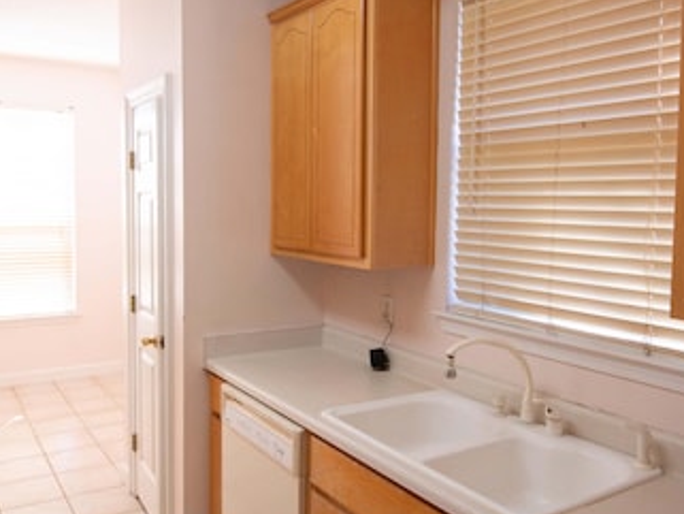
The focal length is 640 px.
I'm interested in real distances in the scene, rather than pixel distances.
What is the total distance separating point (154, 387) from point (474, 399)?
158cm

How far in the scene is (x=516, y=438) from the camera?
1979 mm

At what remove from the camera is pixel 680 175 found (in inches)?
55.4

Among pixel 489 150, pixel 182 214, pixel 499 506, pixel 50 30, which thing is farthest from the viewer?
pixel 50 30

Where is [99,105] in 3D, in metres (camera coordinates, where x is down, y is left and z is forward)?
(-1.33, 2.14, 5.47)

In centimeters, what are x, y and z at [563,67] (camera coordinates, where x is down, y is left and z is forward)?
(-58, -68, 200)

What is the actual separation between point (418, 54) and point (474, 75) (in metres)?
0.23

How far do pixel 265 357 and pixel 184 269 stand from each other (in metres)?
0.53

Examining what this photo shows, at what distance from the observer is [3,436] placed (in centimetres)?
423

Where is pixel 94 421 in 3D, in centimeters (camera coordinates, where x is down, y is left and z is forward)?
(118, 179, 455)

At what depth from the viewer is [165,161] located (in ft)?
9.22

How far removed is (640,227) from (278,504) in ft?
4.80

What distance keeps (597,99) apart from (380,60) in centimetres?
75

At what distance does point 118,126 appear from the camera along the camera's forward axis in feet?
18.2

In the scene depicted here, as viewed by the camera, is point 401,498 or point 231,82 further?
point 231,82

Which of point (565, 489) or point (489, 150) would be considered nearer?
point (565, 489)

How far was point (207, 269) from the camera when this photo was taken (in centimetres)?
276

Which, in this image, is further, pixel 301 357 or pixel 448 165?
pixel 301 357

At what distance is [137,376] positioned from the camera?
10.9ft

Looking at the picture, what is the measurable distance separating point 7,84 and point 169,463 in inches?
147

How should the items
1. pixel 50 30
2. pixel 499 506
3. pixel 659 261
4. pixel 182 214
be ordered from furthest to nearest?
1. pixel 50 30
2. pixel 182 214
3. pixel 659 261
4. pixel 499 506

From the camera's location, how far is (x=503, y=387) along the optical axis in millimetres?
2191

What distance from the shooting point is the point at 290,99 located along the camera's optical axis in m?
2.71
